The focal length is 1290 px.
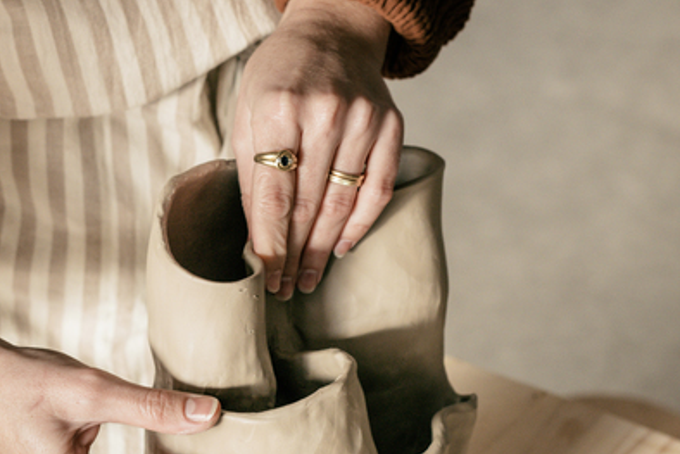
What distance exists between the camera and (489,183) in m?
2.21

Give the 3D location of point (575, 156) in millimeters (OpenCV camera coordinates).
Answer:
(406, -123, 2261)

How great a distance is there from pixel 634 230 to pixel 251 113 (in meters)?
1.48

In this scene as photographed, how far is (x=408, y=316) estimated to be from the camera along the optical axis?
29.1 inches

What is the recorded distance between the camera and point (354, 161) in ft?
2.34

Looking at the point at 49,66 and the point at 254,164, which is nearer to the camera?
the point at 254,164

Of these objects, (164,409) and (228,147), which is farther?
(228,147)

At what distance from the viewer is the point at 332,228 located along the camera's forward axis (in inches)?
28.1

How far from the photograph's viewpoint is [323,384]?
2.26 feet

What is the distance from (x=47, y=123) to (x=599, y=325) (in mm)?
1197

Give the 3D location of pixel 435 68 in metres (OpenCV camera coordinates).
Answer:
(0.18, -0.31, 2.50)

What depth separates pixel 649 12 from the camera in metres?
2.63

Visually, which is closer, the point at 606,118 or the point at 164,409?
the point at 164,409

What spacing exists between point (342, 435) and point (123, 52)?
1.15ft

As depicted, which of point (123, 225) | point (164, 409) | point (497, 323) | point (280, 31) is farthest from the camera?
point (497, 323)

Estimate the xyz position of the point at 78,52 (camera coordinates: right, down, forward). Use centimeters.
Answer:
(-18, -12, 87)

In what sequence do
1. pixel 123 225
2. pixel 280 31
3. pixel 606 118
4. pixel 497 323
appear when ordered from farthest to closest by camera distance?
pixel 606 118 → pixel 497 323 → pixel 123 225 → pixel 280 31

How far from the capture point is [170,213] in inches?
26.4

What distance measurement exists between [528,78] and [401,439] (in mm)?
1756

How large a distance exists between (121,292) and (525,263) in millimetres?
1189

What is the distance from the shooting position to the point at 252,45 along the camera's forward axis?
0.95 m

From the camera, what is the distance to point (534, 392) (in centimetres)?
93
